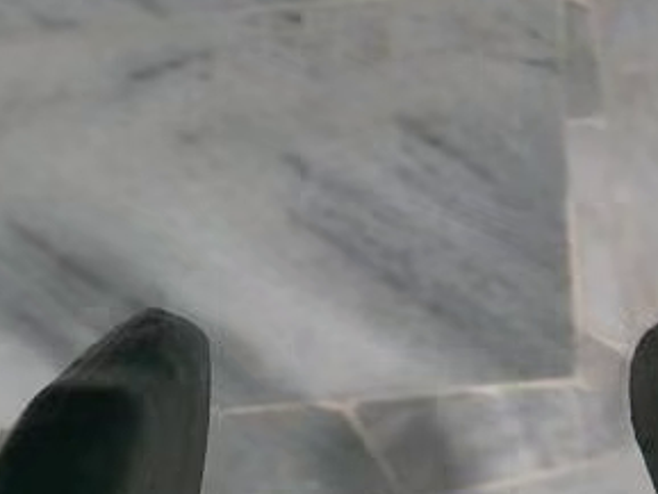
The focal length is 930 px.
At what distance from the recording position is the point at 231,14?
0.749 meters

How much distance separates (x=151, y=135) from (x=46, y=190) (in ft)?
0.293

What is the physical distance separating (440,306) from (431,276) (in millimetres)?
23

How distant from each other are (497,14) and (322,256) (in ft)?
0.781

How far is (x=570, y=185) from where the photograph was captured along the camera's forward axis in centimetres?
68.7

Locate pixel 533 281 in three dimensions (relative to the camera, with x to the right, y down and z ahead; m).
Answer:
(0.149, 0.025, 0.668)

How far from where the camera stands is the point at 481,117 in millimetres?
706

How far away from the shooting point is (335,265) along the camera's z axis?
2.228ft

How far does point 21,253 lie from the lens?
700mm

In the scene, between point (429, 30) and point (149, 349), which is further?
point (429, 30)

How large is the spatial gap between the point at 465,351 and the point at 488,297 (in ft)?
0.144

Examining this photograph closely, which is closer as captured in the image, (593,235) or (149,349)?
(149,349)

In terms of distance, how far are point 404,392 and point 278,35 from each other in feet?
0.978

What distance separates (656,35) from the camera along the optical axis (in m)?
0.719

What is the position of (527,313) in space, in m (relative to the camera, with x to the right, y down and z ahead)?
(0.143, 0.048, 0.662)

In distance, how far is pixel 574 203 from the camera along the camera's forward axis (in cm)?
68.4

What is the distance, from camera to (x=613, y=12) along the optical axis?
0.726 metres

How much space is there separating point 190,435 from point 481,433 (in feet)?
1.882

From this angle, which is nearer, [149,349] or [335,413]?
[149,349]

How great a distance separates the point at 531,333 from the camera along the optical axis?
2.156ft

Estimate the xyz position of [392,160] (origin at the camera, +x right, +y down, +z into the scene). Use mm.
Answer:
(48, -64, 700)
